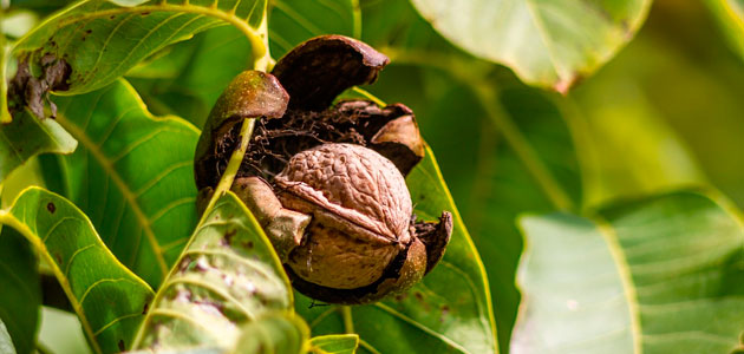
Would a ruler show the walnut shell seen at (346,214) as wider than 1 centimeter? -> Yep.
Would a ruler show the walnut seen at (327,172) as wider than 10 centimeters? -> Nope.
